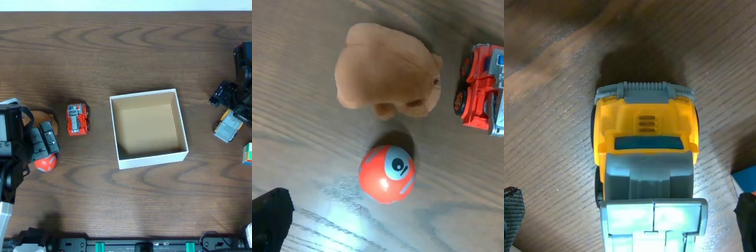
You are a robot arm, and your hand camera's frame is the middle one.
- The tan plush at x=385, y=70: lateral and vertical shift needed to align the TCP?
- Move 1.7 centimeters to the left and 1.1 centimeters up to align with the tan plush at x=385, y=70.
- How far is the red truck at x=493, y=90 from my fingertips?
- 18.1 centimeters in a straight line.
- If you want to line up with the ball at x=387, y=174, is it a left or a right move?
- Left!
- remaining fingertip advance to the ball at x=387, y=174?
- 11.5 centimeters more.
- Would the gripper still be short of the tan plush at x=385, y=70 after advancing 11 centimeters in the direction it points?
- Yes
